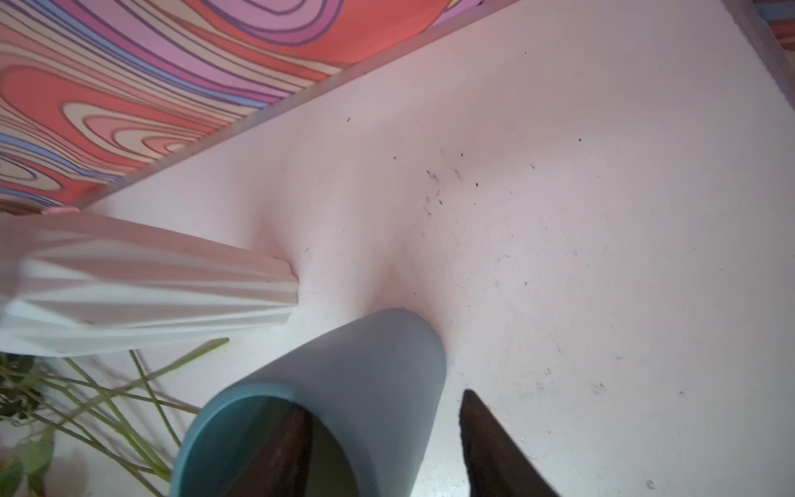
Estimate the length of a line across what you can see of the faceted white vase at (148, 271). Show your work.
Actual size ≈ 8.1 cm
Edge pixels: (148, 226), (148, 346)
Size in pixels = 346 − 226 = 120 px
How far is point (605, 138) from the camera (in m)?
0.273
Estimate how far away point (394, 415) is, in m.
0.109
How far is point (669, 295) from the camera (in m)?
0.242
